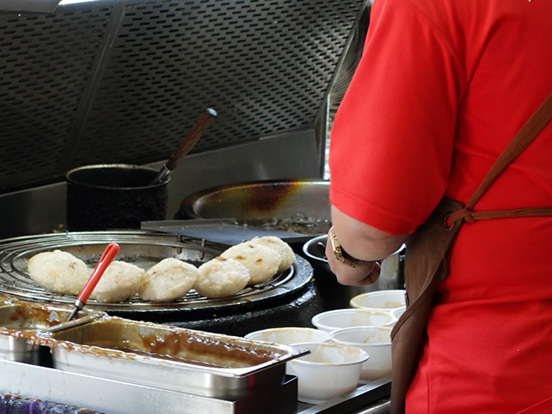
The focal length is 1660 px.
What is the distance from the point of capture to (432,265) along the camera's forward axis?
2866 mm

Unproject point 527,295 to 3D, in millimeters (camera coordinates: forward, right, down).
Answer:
(2747, 415, 146)

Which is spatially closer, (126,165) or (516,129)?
(516,129)

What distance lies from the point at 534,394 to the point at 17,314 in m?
1.52

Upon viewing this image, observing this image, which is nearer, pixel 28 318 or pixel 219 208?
pixel 28 318

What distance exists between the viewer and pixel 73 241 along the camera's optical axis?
5136 mm

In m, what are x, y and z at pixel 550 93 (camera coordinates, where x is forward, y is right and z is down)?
(2.61, 0.43, -0.18)

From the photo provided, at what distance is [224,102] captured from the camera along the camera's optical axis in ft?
22.5

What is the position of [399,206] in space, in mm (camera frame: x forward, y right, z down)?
(2648, 197, -1)

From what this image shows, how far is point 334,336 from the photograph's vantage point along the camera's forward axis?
403cm

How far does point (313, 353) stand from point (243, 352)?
44cm

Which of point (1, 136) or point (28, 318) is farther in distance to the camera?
point (1, 136)

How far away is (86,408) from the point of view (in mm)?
3295

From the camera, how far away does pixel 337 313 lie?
14.3 ft

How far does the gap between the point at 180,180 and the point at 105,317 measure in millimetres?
3333

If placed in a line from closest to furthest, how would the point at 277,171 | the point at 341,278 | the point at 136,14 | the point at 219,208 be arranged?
the point at 341,278 < the point at 136,14 < the point at 219,208 < the point at 277,171

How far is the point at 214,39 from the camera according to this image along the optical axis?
6137 mm

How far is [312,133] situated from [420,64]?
5478mm

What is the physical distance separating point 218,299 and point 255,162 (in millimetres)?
3400

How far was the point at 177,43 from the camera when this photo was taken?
590 cm

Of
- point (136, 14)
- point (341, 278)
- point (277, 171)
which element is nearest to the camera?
point (341, 278)

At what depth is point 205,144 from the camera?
280 inches

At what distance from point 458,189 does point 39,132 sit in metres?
3.09
